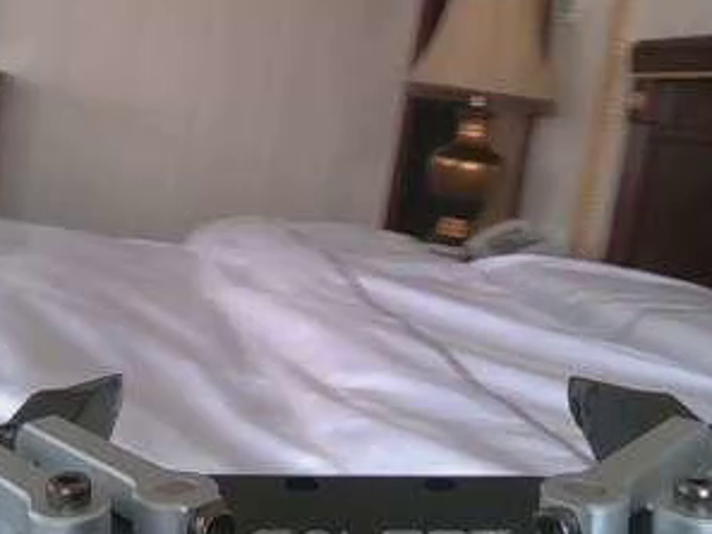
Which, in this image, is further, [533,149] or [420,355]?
[533,149]

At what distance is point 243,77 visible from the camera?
3.667 meters

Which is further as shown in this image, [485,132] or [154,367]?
[485,132]

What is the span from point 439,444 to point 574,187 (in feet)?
6.269

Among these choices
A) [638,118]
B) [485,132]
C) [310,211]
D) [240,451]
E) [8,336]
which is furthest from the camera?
[310,211]

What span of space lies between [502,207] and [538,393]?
2.041 meters

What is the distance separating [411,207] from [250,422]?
9.927 ft

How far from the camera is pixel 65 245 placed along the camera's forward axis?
1476 millimetres

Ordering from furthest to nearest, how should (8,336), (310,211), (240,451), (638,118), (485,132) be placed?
(310,211) → (485,132) → (638,118) → (8,336) → (240,451)

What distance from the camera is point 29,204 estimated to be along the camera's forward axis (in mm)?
3526

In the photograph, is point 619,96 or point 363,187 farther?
point 363,187

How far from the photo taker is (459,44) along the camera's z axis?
2505mm

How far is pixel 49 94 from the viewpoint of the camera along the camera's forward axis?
3470 millimetres

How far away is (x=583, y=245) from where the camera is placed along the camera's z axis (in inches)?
96.22

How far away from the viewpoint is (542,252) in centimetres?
230.0

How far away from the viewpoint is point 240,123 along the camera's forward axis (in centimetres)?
369.9

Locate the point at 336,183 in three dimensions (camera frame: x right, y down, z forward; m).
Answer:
(-0.081, -0.347, 3.854)

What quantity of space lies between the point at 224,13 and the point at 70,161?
831 mm

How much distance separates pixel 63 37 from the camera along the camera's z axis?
3445 millimetres

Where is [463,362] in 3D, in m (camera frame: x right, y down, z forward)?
(0.100, 0.088, 0.896)

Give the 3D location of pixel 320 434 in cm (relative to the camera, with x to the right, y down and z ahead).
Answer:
(-2.9, 13.1, 75.5)

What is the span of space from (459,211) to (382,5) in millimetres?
1469

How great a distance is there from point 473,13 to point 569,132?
1.366ft
